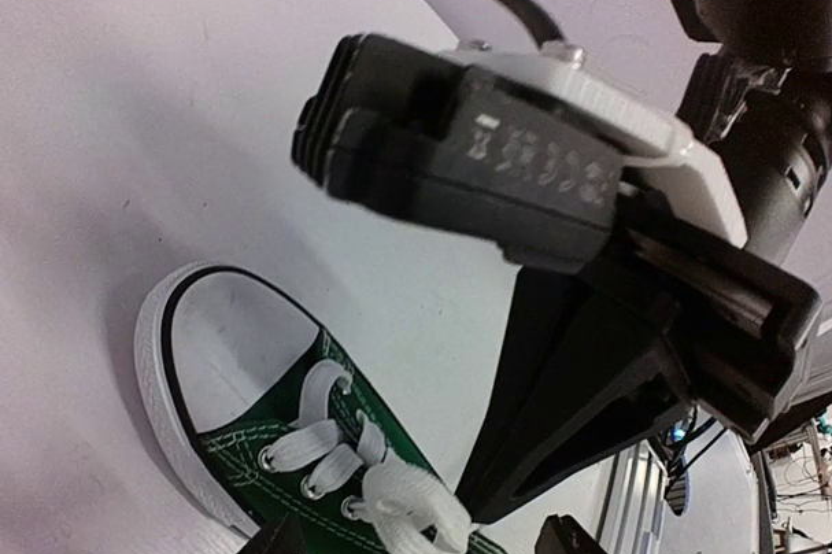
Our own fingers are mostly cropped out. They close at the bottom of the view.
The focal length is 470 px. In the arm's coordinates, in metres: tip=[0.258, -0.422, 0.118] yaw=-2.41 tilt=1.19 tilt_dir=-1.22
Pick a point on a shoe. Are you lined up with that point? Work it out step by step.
Shoe: at (272, 428)
Spot straight below the gripper: (243, 541)
Error right in the image ≈ -0.013 m, after correcting for the viewing angle (in raw pixels, the point is right of the landing spot)
Error up in the image ≈ 0.037 m
Image right, in the arm's axes = (cos(yaw), sin(yaw)) = (cos(-2.41), sin(-2.41)) = (-0.744, -0.668)
Image up, in the arm's axes = (-sin(yaw), cos(yaw)) = (0.668, -0.744)
Move = error right * image right + error up * image up = -0.013 * (-0.744, -0.668) + 0.037 * (0.668, -0.744) = (0.034, -0.019) m
Goal = tip + move = (0.258, -0.422) + (0.034, -0.019) = (0.292, -0.441) m
Distance to move = sqrt(0.034^2 + (-0.019)^2) = 0.039 m
Lined up (within 0.02 m)? 0.039 >= 0.02, so no
